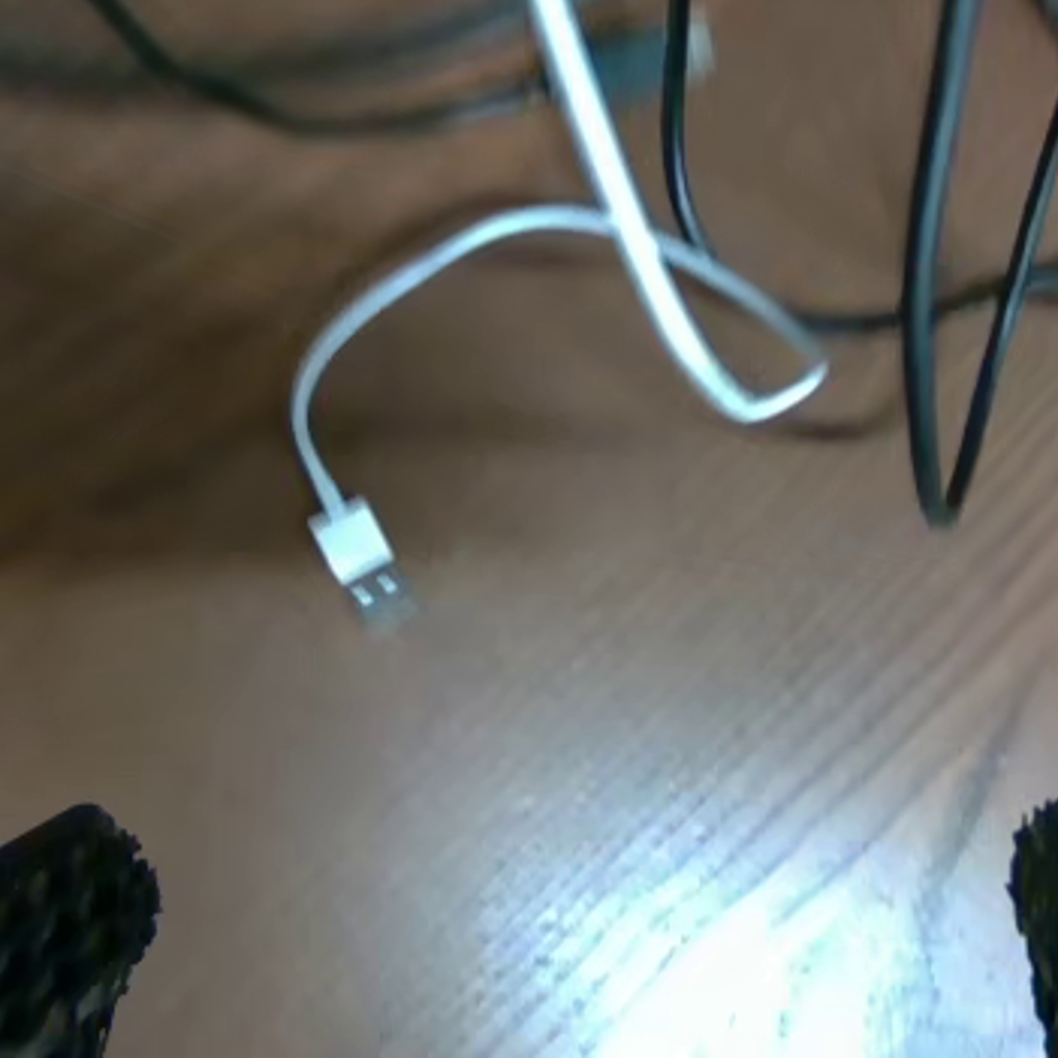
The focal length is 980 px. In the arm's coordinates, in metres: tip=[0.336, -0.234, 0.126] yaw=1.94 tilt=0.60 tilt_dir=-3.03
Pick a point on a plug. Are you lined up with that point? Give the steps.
Plug: at (348, 532)
Spot straight below the gripper: (471, 734)
Offset right in the image: about -0.029 m
Offset up in the image: about 0.044 m
Image right, in the arm's axes = (cos(yaw), sin(yaw)) = (cos(1.94), sin(1.94)) = (-0.361, 0.933)
Image up, in the arm's axes = (-sin(yaw), cos(yaw)) = (-0.933, -0.361)
Move = offset right * image right + offset up * image up = -0.029 * (-0.361, 0.933) + 0.044 * (-0.933, -0.361) = (-0.031, -0.043) m
Goal = tip + move = (0.336, -0.234) + (-0.031, -0.043) = (0.305, -0.277) m
Distance to move = sqrt((-0.031)^2 + (-0.043)^2) = 0.053 m
Lined up (within 0.02 m)? 0.053 >= 0.02, so no
